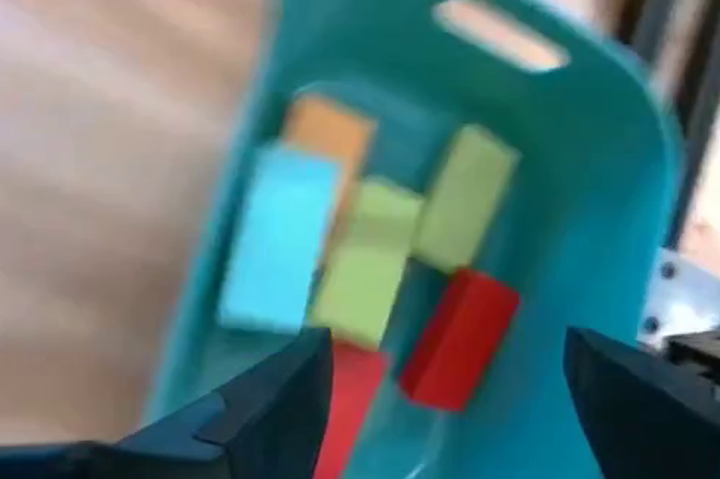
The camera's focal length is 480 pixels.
> Suppose the picture were reflected as in a mirror. Where would the light blue bar seen at (x=277, y=241) sit relative to the gripper, right or left?
right
> Which way should the camera pan to bring the bin seen at (x=623, y=175) to the centre of the view, right or left?
right
